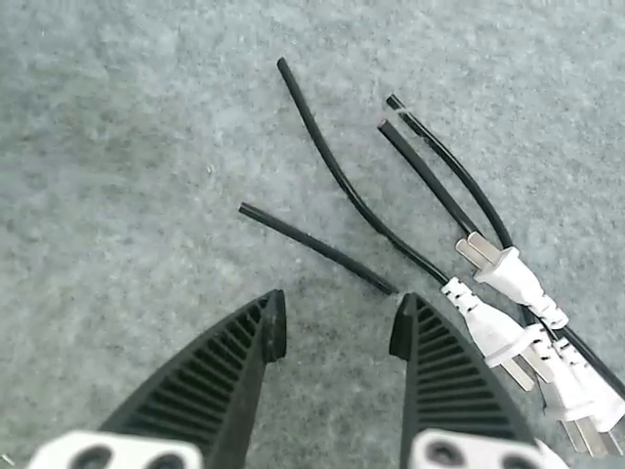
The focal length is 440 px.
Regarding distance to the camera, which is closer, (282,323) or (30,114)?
(282,323)

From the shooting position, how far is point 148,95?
18.2 centimetres

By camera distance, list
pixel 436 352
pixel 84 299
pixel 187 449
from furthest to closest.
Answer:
pixel 84 299, pixel 436 352, pixel 187 449

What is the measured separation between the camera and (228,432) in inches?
3.32

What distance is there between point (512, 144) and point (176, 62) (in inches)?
6.81

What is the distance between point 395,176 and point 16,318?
6.19 inches

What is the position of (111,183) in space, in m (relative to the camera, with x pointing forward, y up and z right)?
(0.166, 0.019, -0.079)

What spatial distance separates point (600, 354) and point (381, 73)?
0.172 m

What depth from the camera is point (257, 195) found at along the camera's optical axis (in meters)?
0.181

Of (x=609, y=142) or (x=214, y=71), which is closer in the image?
(x=214, y=71)

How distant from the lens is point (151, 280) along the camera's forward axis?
159mm

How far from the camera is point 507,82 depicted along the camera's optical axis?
250 mm

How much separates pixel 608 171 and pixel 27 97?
0.948ft

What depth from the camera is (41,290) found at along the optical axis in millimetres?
148

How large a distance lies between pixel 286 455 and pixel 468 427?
0.092m

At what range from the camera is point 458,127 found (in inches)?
8.99

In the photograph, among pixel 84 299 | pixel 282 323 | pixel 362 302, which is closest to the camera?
pixel 282 323

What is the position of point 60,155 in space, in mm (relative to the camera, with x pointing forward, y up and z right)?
(163, 29, -97)

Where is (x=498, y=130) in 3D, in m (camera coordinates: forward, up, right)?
(0.237, 0.056, 0.094)

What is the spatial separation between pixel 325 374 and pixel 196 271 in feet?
0.205

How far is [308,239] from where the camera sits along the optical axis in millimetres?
180

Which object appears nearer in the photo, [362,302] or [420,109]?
[362,302]

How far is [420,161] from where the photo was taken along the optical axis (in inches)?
7.83
